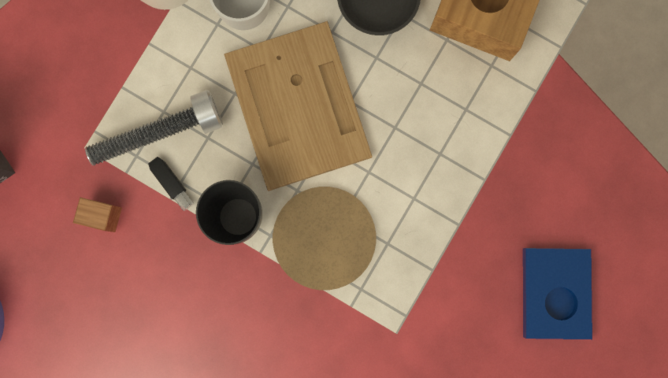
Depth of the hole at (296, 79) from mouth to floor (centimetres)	0.6 cm
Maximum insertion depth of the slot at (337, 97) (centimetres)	0.5 cm
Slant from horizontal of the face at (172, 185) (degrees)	0°
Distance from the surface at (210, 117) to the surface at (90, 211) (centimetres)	13.8 cm
